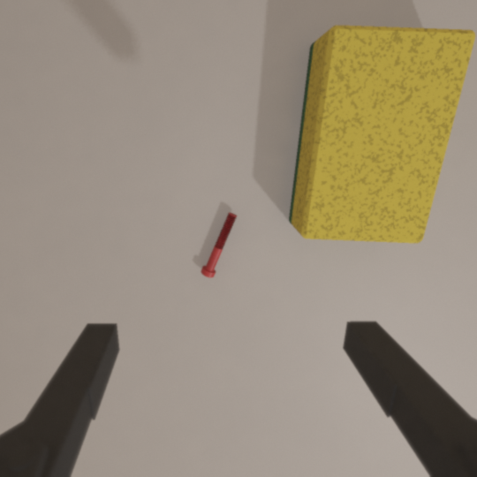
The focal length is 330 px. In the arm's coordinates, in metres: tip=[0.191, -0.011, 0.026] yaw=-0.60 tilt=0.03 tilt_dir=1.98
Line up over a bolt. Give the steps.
Bolt: pixel (218, 246)
Going straight down, the gripper lands at: (220, 238)
Gap right in the image ~ -0.001 m
Gap up in the image ~ -0.006 m
Image right, in the arm's axes = (cos(yaw), sin(yaw)) = (cos(-0.60), sin(-0.60)) = (0.825, -0.565)
Image up, in the arm's axes = (-sin(yaw), cos(yaw)) = (0.565, 0.825)
Move = gap right * image right + gap up * image up = -0.001 * (0.825, -0.565) + (-0.006) * (0.565, 0.825) = (-0.004, -0.004) m
New position = tip + move = (0.191, -0.011) + (-0.004, -0.004) = (0.187, -0.015) m
Length of the move = sqrt((-0.004)**2 + (-0.004)**2) = 0.006 m
Already lined up (within 0.02 m)? 0.006 < 0.02, so yes
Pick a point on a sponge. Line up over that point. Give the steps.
Sponge: pixel (375, 131)
Going straight down, the gripper lands at: (220, 238)
Gap right in the image ~ 0.073 m
Gap up in the image ~ 0.062 m
Image right, in the arm's axes = (cos(yaw), sin(yaw)) = (cos(-0.60), sin(-0.60)) = (0.825, -0.565)
Image up, in the arm's axes = (-sin(yaw), cos(yaw)) = (0.565, 0.825)
Move = gap right * image right + gap up * image up = 0.073 * (0.825, -0.565) + 0.062 * (0.565, 0.825) = (0.095, 0.010) m
New position = tip + move = (0.191, -0.011) + (0.095, 0.010) = (0.286, -0.001) m
Length of the move = sqrt(0.095**2 + 0.010**2) = 0.096 m
Already lined up (within 0.02 m)? 0.096 >= 0.02, so no
